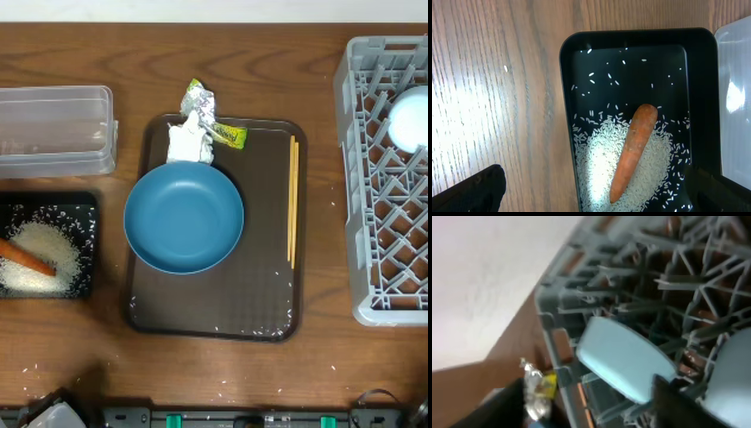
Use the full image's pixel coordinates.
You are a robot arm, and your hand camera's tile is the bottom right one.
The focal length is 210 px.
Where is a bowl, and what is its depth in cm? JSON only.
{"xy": [622, 366], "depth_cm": 20.6}
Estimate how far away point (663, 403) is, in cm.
7.4
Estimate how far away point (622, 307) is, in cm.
22.8
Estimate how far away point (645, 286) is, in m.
0.30
